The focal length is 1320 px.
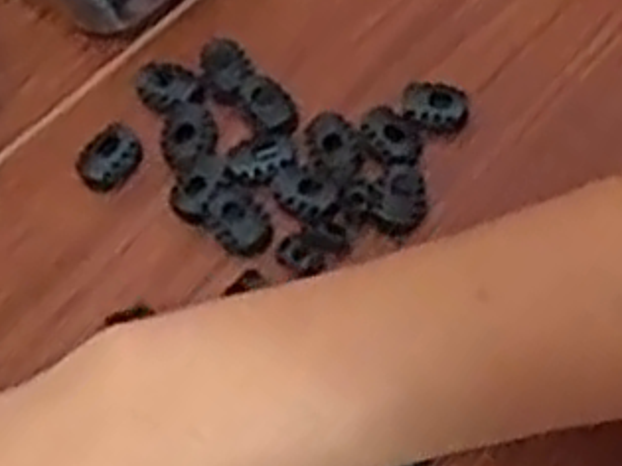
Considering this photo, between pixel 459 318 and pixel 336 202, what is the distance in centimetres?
13.4

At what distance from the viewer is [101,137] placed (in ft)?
1.476

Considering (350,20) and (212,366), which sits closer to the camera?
(212,366)

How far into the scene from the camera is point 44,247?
448 millimetres

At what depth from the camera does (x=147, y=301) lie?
43.2 centimetres

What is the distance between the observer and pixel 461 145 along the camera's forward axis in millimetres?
441

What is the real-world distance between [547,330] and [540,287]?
10 mm

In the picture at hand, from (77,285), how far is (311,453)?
155 millimetres

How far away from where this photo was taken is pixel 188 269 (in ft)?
1.421

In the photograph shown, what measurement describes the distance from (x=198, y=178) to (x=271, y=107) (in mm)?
35

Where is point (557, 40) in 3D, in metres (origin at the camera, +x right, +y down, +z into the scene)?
(0.086, -0.068, 0.457)

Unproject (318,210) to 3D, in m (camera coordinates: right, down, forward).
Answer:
(0.003, -0.007, 0.433)

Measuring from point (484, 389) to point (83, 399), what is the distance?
9.0 cm

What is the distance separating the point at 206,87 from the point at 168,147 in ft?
0.084

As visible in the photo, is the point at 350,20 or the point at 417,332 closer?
the point at 417,332

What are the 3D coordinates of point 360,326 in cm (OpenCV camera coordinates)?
(1.1, 2.1, 30.4)

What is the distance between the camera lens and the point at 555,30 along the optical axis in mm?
459

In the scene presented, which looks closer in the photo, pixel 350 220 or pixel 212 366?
pixel 212 366

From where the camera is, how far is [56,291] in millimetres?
440

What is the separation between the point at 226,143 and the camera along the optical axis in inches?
17.62

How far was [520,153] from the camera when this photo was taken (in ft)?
1.440
